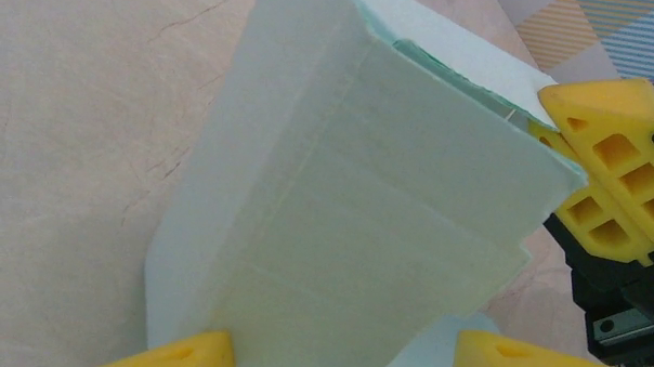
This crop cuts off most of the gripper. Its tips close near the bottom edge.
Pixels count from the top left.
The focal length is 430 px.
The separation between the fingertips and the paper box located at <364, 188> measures 4.1 centimeters.
